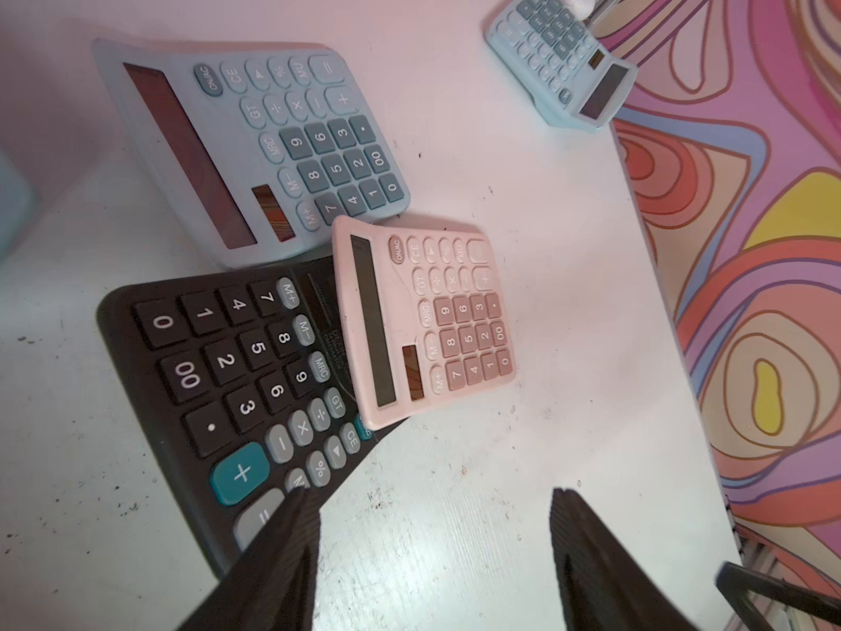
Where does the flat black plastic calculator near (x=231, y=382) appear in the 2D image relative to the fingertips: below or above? Above
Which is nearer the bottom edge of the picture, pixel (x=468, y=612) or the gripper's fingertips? Pixel (x=468, y=612)
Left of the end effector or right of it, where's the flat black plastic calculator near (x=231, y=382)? Left
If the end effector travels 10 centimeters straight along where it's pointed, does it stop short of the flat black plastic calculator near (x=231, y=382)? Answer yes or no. No
